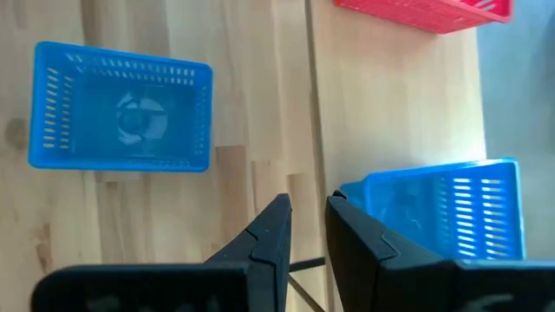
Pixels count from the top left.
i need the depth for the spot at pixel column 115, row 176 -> Roughly 0.313 m
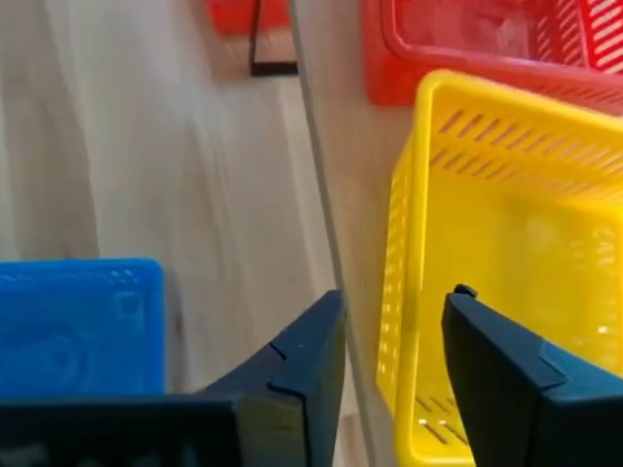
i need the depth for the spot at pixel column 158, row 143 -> Roughly 0.299 m
